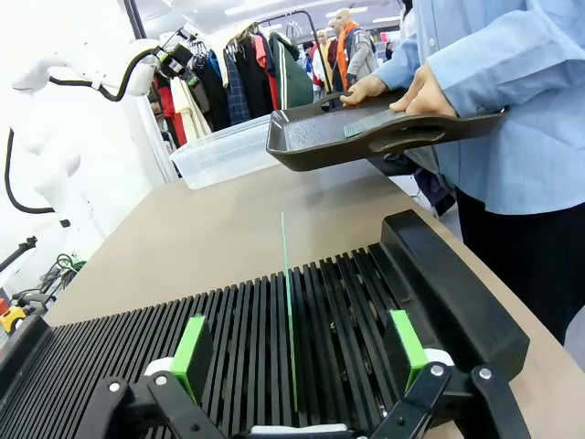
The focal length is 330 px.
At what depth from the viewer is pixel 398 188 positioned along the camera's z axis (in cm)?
45.1

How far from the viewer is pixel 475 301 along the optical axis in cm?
16.7

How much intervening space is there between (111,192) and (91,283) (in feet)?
5.480

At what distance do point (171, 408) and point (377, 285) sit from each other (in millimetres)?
198

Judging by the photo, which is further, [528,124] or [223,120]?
[223,120]

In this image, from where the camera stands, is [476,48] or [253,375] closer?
[253,375]

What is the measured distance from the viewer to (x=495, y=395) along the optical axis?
0.247 ft

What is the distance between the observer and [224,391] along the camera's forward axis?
199 millimetres

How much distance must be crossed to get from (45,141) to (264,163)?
2.256 ft

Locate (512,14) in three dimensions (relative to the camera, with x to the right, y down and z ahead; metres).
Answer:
(0.239, -0.231, 0.245)

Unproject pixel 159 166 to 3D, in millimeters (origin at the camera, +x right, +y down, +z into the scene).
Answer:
(-898, -401, 2071)

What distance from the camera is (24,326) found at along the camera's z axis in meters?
0.295

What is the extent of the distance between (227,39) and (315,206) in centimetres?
170.0

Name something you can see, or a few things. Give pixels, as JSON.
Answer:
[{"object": "standing PCB", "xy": [288, 294]}]

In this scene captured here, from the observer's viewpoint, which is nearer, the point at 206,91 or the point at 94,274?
the point at 94,274

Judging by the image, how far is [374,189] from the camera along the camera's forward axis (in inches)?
18.62

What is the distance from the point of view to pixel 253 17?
17.961 ft

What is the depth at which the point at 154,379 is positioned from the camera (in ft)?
0.306
